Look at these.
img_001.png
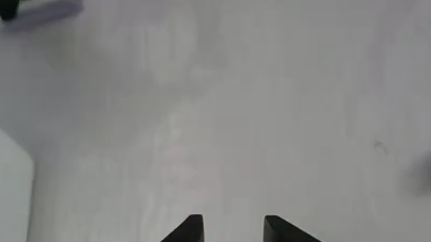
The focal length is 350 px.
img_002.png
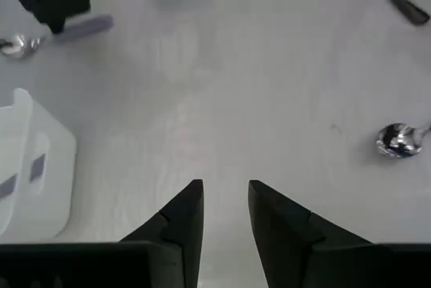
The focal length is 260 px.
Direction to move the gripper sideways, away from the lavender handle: right.
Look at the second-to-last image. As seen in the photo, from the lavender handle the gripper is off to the right.
